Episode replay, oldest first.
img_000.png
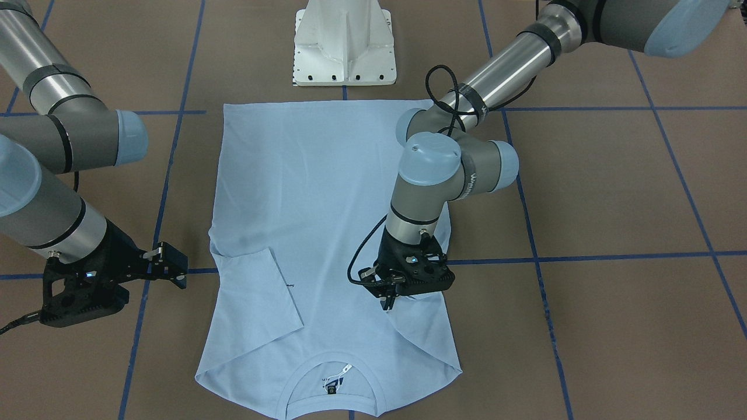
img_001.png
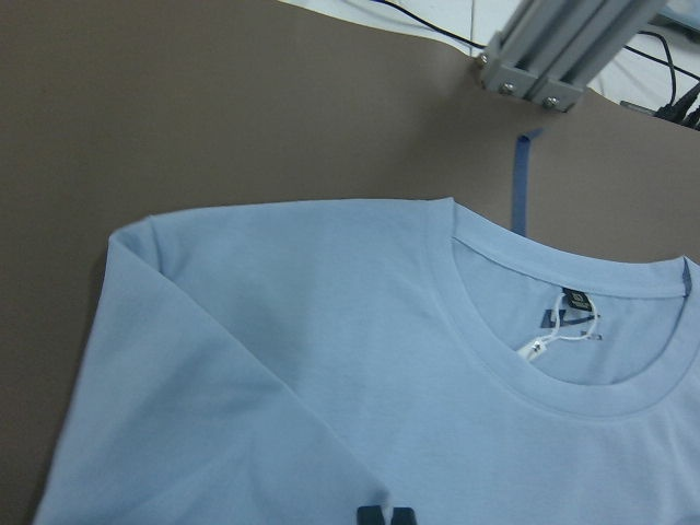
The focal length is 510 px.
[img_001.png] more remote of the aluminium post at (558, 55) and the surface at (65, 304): The aluminium post at (558, 55)
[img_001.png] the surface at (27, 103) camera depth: 261 millimetres
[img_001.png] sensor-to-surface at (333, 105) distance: 308 millimetres
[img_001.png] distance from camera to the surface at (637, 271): 315 millimetres
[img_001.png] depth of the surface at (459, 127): 326 millimetres
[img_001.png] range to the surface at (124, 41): 291 millimetres
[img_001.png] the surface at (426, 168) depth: 307 millimetres
